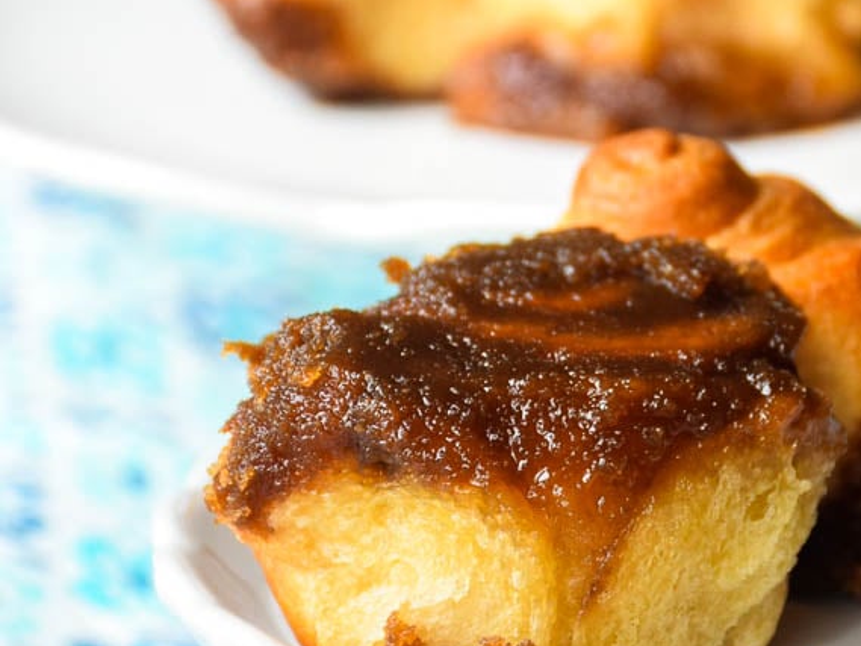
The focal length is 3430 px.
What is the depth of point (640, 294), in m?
0.434
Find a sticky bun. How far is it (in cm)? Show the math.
Pixel: (536, 471)
Endpoints: (209, 492), (836, 444)
Size in pixels = √((836 − 209)² + (492 − 444)²) = 629 px
Actual size ≈ 7.6 cm
Distance = focal length × actual size ÷ size in pixels = 3430 × 7.6 ÷ 629 = 41.4 cm
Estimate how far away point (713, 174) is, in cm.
46.8
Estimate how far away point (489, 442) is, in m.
0.406
